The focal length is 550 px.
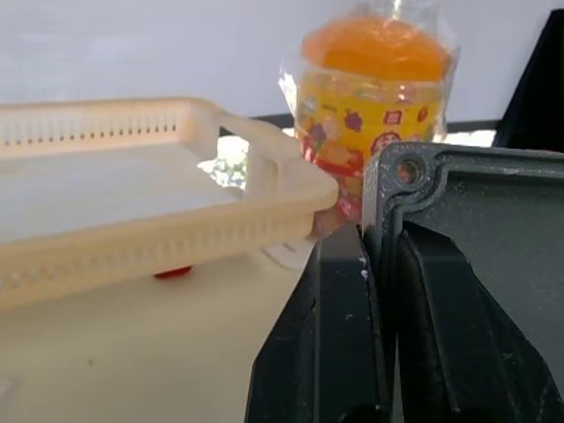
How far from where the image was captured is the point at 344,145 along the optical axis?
0.492m

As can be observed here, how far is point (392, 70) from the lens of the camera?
1.584ft

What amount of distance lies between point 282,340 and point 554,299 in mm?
66

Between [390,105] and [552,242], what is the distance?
39.3 cm

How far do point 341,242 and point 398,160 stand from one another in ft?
0.058

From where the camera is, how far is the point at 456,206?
0.339 ft

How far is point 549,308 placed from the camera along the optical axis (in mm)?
105

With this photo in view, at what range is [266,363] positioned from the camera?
0.214ft

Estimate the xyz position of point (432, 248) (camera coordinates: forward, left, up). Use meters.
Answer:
(0.078, -0.022, -0.005)

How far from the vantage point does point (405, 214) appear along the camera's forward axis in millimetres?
101

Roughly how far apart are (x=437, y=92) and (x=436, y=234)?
45.5 centimetres

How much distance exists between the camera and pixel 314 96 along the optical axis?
1.637ft

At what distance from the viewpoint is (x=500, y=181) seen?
10.2 centimetres

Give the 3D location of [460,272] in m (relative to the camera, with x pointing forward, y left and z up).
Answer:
(0.072, -0.024, -0.008)

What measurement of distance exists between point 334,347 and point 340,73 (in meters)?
0.453

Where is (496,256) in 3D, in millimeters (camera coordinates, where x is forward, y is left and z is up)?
(105, -42, -9)

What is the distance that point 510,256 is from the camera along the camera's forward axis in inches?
4.13
